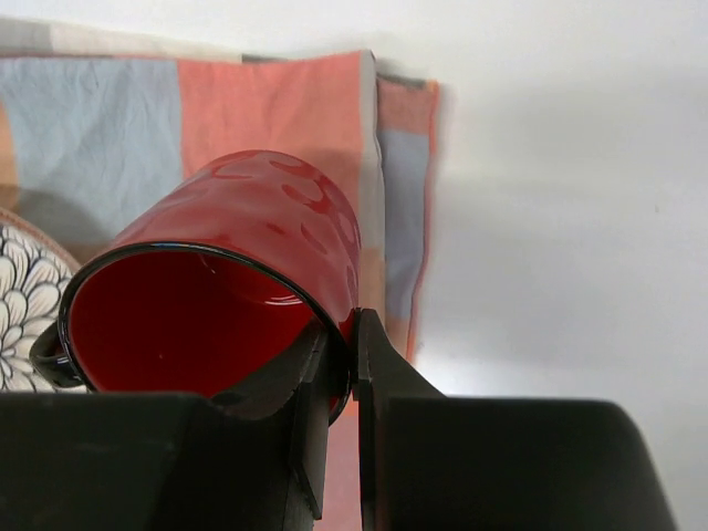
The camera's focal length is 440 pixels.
How far off is pixel column 450, row 236 from pixel column 229, row 93, in meters? Answer: 0.143 meters
How far off is pixel column 344, row 230 from pixel column 178, row 62, in meters? Answer: 0.150 meters
How far off is pixel column 214, row 242 from pixel column 440, row 279, in meters? Answer: 0.167 meters
nearer the camera? pixel column 214, row 242 or pixel column 440, row 279 Answer: pixel column 214, row 242
Tell me the distance from the viewpoint to pixel column 178, row 62. Answer in meters. Answer: 0.229 meters
From the camera, how far is pixel column 229, row 93, in meters? Answer: 0.230 meters
Depth estimate for pixel column 344, row 230, please. Answer in meters. Answer: 0.157 meters
